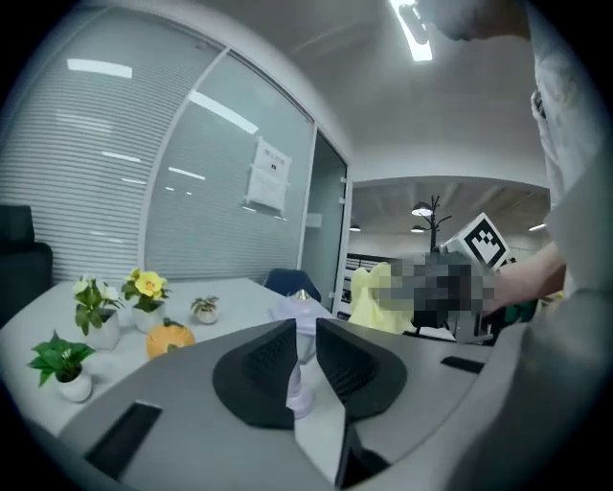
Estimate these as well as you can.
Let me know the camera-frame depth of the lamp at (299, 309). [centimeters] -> 15.2cm
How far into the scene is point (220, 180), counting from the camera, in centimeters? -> 72.3cm
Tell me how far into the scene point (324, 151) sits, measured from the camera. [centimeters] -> 169.7cm
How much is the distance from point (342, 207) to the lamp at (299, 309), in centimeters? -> 208.4cm
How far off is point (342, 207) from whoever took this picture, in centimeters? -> 206.0cm
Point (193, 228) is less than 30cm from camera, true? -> no
